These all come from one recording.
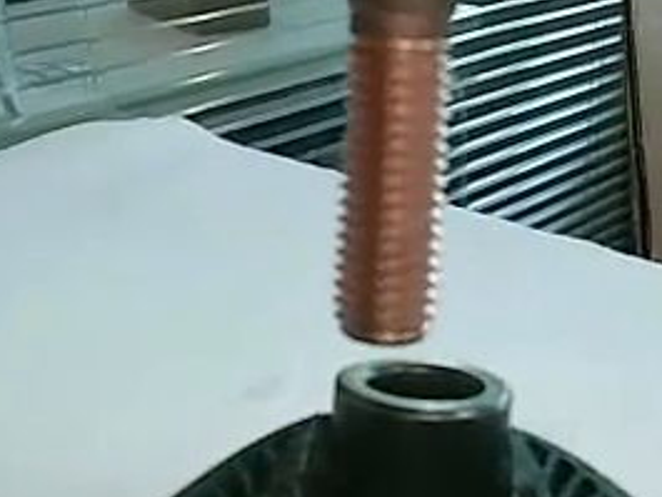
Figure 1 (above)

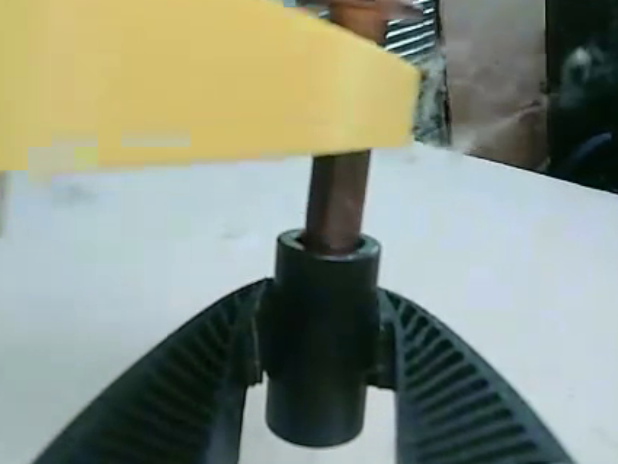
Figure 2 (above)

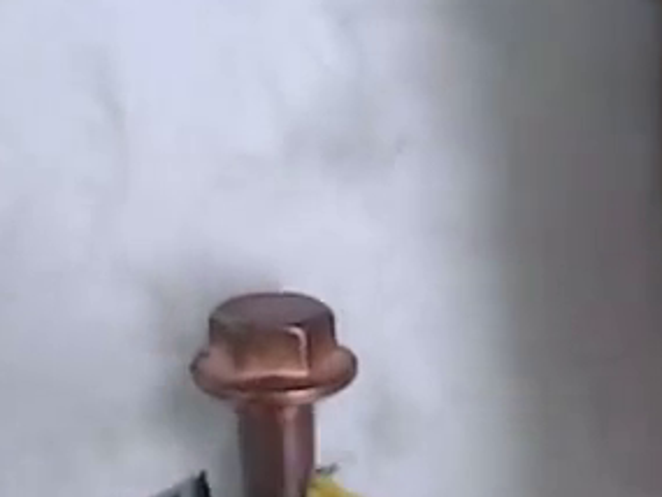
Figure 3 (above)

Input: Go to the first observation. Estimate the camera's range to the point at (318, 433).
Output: 5.3 in
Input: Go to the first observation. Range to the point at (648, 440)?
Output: 17.1 in
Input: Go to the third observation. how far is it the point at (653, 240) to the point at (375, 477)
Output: 2.0 in
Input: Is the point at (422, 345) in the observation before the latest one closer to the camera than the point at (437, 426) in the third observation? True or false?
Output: true
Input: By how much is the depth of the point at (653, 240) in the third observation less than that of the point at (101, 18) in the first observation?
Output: 34.0 in
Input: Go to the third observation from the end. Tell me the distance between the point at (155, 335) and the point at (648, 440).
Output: 9.5 in
